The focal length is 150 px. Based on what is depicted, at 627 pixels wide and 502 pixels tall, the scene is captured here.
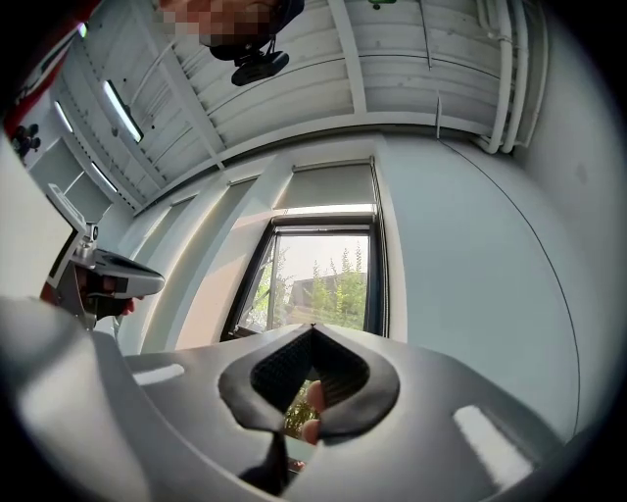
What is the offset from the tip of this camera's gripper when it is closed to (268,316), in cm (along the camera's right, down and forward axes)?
(-30.2, 41.0, 87.9)

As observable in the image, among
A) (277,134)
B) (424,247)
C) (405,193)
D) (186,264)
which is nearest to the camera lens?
(424,247)

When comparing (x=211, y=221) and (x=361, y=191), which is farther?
(x=211, y=221)

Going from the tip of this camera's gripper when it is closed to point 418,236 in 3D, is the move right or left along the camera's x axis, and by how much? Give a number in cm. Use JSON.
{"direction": "right", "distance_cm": 36.0}

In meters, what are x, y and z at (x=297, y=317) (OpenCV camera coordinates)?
(-0.103, 0.448, 0.955)

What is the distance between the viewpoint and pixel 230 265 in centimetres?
72.6

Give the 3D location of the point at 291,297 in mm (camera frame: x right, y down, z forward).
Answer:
(-147, 325, 1006)

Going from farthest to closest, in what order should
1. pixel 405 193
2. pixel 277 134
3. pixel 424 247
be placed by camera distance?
pixel 277 134 → pixel 405 193 → pixel 424 247

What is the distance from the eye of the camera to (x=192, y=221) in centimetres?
125.4

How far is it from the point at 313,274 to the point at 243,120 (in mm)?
1826

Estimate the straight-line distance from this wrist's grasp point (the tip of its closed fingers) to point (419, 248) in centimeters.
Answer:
46.3

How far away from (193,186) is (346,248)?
236.7 centimetres

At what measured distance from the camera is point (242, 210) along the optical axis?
792 mm

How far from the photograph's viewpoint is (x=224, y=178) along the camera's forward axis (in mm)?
1592

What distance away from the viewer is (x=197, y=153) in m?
1.630

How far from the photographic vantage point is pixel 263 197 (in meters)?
0.967

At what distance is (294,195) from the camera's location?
1.135m

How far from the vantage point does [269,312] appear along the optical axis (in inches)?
39.25

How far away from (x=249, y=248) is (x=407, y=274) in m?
0.819

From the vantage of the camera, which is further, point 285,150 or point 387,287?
point 285,150

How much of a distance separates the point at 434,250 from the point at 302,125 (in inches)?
56.44

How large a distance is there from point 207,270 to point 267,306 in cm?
55.2

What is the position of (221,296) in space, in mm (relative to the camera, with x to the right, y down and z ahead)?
(-457, 231, 668)

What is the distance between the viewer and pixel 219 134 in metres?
1.425

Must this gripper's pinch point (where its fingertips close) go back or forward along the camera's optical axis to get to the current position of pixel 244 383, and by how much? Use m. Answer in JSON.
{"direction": "back", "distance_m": 0.063}

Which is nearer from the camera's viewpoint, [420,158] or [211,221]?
[420,158]

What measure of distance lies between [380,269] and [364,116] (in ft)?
4.072
